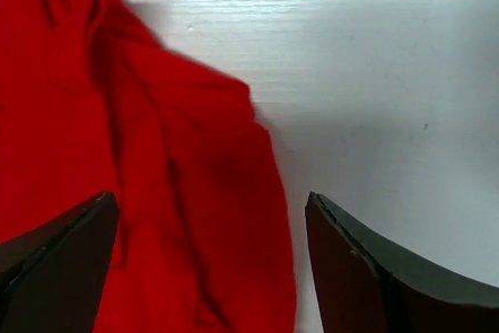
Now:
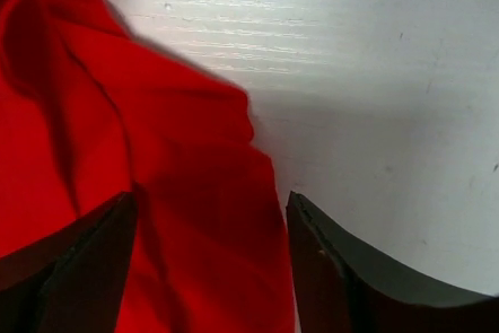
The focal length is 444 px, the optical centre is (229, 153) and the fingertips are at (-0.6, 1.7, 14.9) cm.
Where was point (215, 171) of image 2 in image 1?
[228, 143]
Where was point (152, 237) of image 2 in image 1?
[180, 202]
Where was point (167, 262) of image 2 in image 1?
[191, 222]
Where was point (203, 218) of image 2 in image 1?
[220, 180]
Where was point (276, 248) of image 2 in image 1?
[276, 203]
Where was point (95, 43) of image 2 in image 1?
[141, 54]
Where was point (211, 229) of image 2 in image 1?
[226, 189]
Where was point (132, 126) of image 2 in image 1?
[165, 115]
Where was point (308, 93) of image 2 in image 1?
[293, 86]
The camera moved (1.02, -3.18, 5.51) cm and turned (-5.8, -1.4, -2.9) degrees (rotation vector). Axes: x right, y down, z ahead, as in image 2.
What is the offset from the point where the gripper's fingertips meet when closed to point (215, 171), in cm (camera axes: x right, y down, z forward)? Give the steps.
Same point in image 1: (228, 143)
Lens distortion: small
Without the rotation = (228, 143) rotated by (5.8, 1.4, 2.9) degrees = (241, 98)
Shift in y = 98 - 171 = -73 px
Pixels from centre = 98 - 153 = -55 px
Depth = (focal length * move down - pixels from centre * move ahead) / shift = (444 * (-3.18) - (-55) * 5.51) / (-73) = (-1411.92 - (-303.05)) / (-73) = -1108.87 / (-73) = 15.2 cm
Right of the camera = (x - centre x) * depth / focal length = (215 - 229) * 15.2 / 444 = -0.5 cm
Down from the camera = (y - centre y) * depth / focal length = (171 - 153) * 15.2 / 444 = 0.6 cm
Offset = (right, down, depth) - fingertips = (-0.5, 0.6, 15.2) - (-0.6, 1.7, 14.9) = (0.1, -1.1, 0.3) cm
Between the fingers? maybe
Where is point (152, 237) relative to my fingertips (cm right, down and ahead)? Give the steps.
Same point in image 1: (180, 202)
Lens distortion: small
Without the rotation = (180, 202) rotated by (5.8, 1.4, 2.9) degrees = (190, 155)
Shift in y = 155 - 237 = -82 px
Pixels from centre = 155 - 153 = 2 px
Depth = (focal length * move down - pixels from centre * move ahead) / shift = (444 * (-3.18) - 2 * 5.51) / (-82) = (-1411.92 - 11.02) / (-82) = -1422.94 / (-82) = 17.4 cm
Right of the camera = (x - centre x) * depth / focal length = (152 - 229) * 17.4 / 444 = -3.0 cm
Down from the camera = (y - centre y) * depth / focal length = (237 - 153) * 17.4 / 444 = 3.3 cm
Offset = (right, down, depth) - fingertips = (-3.0, 3.3, 17.4) - (-0.6, 1.7, 14.9) = (-2.4, 1.6, 2.5) cm
Between the fingers? no
